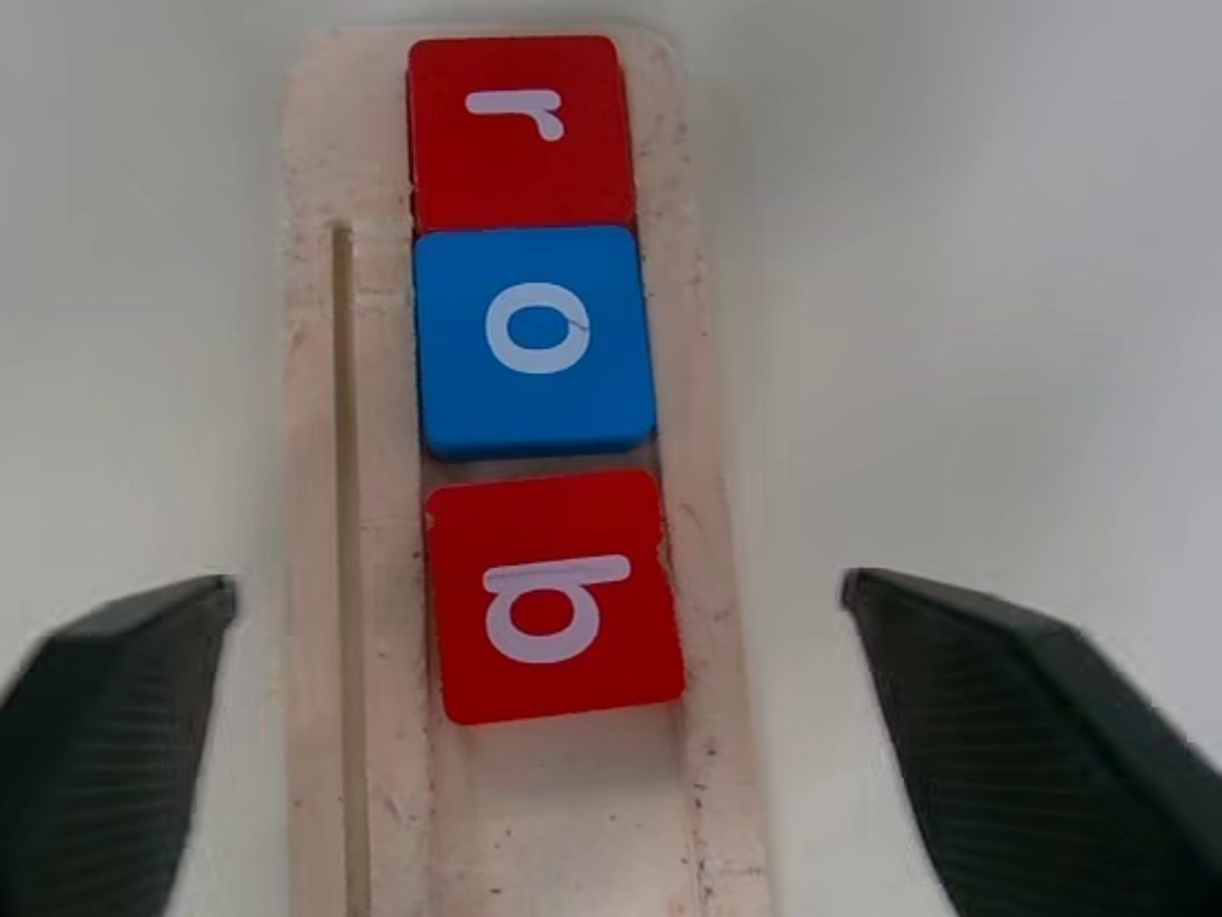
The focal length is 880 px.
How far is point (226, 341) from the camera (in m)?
0.132
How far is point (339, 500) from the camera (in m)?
0.123
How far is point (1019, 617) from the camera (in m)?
0.076
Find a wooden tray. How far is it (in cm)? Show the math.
Pixel: (527, 889)
Edges: (289, 550), (731, 541)
Apparent size = √((731 − 289)² + (550 − 541)²) = 442 px
Physical size ≈ 6.2 cm
Distance from the camera = focal length × physical size / apparent size = 880 × 6.2 / 442 = 12.3 cm
